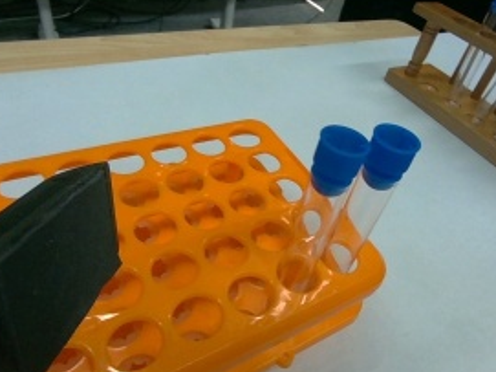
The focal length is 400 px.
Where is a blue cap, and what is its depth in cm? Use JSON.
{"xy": [394, 143], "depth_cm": 13.1}
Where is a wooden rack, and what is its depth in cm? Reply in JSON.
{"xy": [420, 81], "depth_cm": 41.2}
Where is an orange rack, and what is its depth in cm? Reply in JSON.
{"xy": [196, 317], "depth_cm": 14.8}
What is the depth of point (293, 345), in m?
0.168
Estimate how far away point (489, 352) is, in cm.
20.9
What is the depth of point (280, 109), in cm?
35.1
